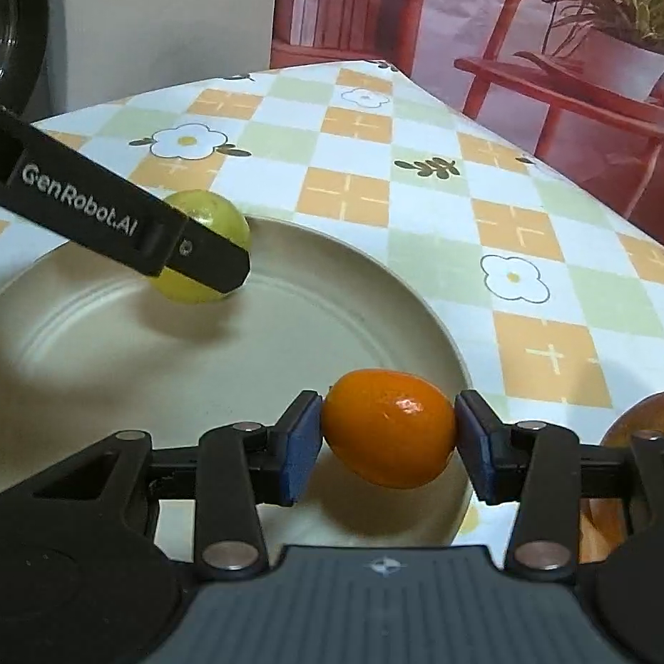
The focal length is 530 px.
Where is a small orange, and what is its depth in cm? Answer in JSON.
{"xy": [390, 426], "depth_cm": 12.8}
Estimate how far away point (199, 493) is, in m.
0.071
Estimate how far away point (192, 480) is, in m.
0.089
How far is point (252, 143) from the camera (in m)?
0.358
